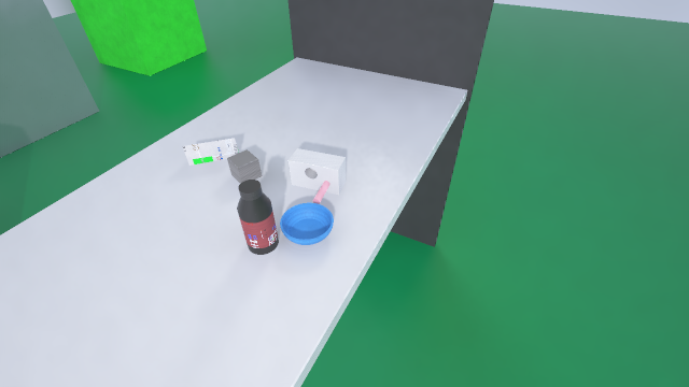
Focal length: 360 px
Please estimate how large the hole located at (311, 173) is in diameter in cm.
2.4cm.
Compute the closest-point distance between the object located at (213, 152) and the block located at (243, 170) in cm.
4.7cm.
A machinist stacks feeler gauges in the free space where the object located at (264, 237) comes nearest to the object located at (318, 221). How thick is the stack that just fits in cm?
0.7cm.
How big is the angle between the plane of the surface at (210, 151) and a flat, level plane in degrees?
90 deg.
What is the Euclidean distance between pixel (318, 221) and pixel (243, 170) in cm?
17.9cm.
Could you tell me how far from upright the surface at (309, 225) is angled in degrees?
90 deg.
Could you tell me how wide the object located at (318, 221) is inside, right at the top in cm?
7.8cm.
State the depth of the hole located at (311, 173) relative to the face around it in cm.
2.2cm.
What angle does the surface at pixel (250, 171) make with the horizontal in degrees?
90 deg.
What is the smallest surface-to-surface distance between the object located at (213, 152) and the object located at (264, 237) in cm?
22.9cm.
